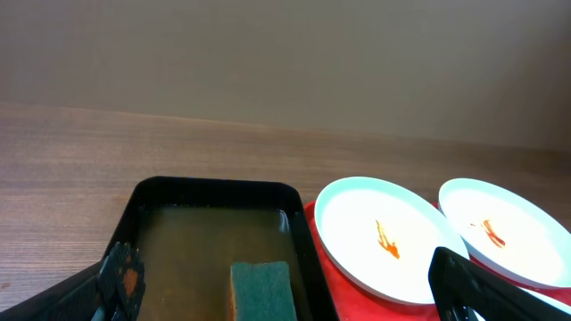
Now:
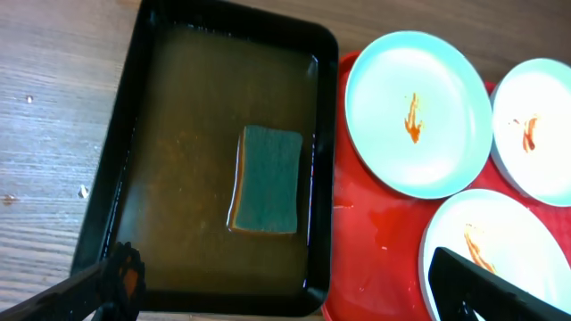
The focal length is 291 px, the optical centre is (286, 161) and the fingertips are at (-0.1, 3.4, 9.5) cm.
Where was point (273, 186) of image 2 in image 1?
[270, 316]
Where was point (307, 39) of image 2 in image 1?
[272, 197]
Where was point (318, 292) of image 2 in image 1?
out of view
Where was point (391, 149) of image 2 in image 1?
[378, 268]
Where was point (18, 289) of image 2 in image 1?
out of view
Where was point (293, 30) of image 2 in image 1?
[260, 191]
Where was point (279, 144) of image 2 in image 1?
[267, 274]
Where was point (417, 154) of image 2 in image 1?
[405, 268]
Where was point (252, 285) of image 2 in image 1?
out of view
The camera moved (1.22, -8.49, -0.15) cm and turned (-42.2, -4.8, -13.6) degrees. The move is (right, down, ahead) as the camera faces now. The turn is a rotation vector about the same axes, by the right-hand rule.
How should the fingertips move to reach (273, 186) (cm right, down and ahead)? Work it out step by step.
In image 1: (270, 316)
Lens distortion: small
With the camera's turn undone = (270, 316) rotated by (42.2, 4.8, 13.6) degrees = (288, 85)
Disparity in y = 85 − 186 = -101 px
Pixels from centre = 85 − 161 = -76 px
Depth = (focal length × move down − pixels from centre × move ahead) / disparity = (291 × (-8.49) − (-76) × (-0.15)) / (-101) = (-2470.59 − 11.4) / (-101) = -2481.99 / (-101) = 24.6 cm
Right of the camera = (x − centre x) × depth / focal length = (273 − 286) × 24.6 / 291 = -1.1 cm
Down from the camera = (y − centre y) × depth / focal length = (186 − 161) × 24.6 / 291 = 2.1 cm
Offset = (right, down, depth) − fingertips = (-1.1, 2.1, 24.6) − (-0.1, 3.4, 9.5) = (-1.0, -1.3, 15.1) cm
Between the fingers? no
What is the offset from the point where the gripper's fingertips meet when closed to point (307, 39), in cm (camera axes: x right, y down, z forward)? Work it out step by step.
In image 1: (272, 197)
Lens distortion: small
With the camera's turn undone = (272, 197) rotated by (42.2, 4.8, 13.6) degrees = (318, -44)
Disparity in y = -44 − 39 = -83 px
Pixels from centre = -44 − 161 = -205 px
Depth = (focal length × move down − pixels from centre × move ahead) / disparity = (291 × (-8.49) − (-205) × (-0.15)) / (-83) = (-2470.59 − 30.75) / (-83) = -2501.34 / (-83) = 30.1 cm
Right of the camera = (x − centre x) × depth / focal length = (307 − 286) × 30.1 / 291 = 2.2 cm
Down from the camera = (y − centre y) × depth / focal length = (39 − 161) × 30.1 / 291 = -12.6 cm
Offset = (right, down, depth) − fingertips = (2.2, -12.6, 30.1) − (-0.1, 3.4, 9.5) = (2.3, -16.0, 20.6) cm
Between the fingers? no
